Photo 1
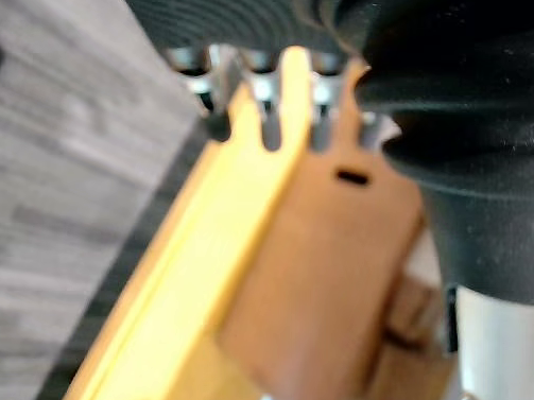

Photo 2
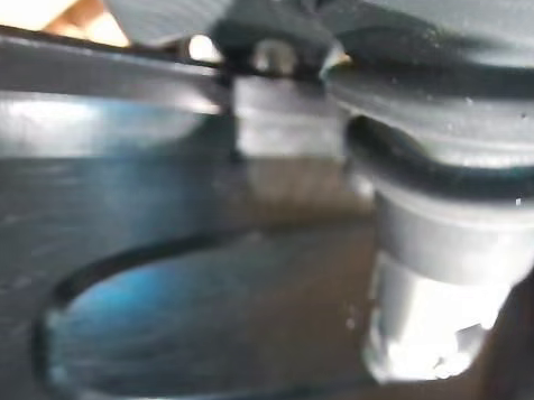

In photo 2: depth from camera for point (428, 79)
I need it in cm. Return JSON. {"estimate_cm": 6.2}
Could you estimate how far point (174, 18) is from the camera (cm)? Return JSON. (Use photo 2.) {"estimate_cm": 11.2}
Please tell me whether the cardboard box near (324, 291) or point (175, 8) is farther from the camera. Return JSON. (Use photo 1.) {"estimate": "cardboard box near (324, 291)"}
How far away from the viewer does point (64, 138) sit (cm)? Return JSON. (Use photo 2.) {"estimate_cm": 11.9}
